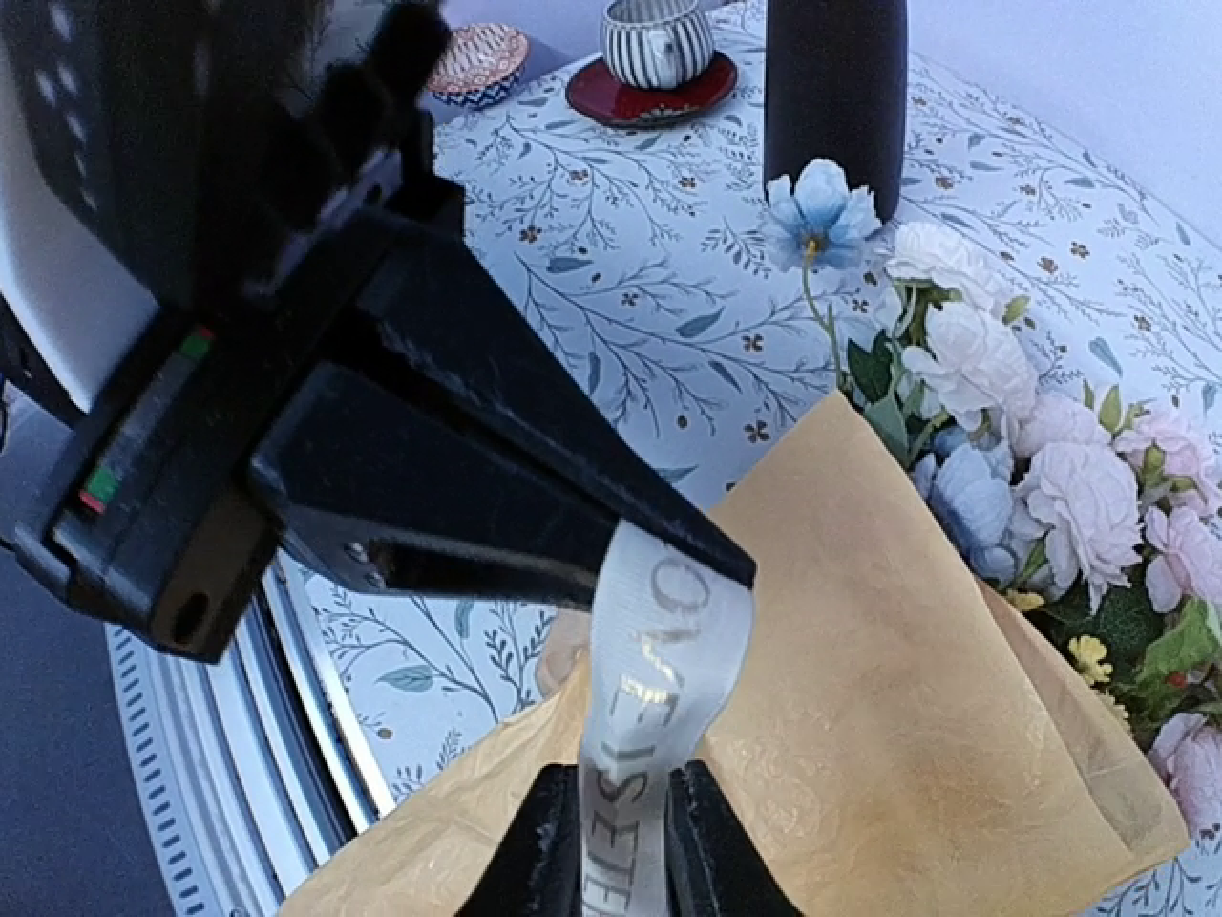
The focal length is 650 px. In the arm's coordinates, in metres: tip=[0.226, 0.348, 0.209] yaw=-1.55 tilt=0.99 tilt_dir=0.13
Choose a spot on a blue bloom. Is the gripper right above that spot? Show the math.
Blue bloom: at (821, 220)
Spot straight below the gripper: (622, 786)
Offset right in the picture ≈ 0.090 m
Offset up in the picture ≈ 0.256 m
Picture right, in the arm's axes = (cos(yaw), sin(yaw)) = (cos(-1.55), sin(-1.55)) = (0.021, -1.000)
Picture up, in the arm's axes = (-sin(yaw), cos(yaw)) = (1.000, 0.021)
Move = offset right * picture right + offset up * picture up = 0.090 * (0.021, -1.000) + 0.256 * (1.000, 0.021) = (0.258, -0.085) m
Goal = tip + move = (0.226, 0.348) + (0.258, -0.085) = (0.484, 0.263) m
Length of the move = sqrt(0.258^2 + (-0.085)^2) = 0.272 m
Lined up (within 0.02 m)? 0.272 >= 0.02, so no
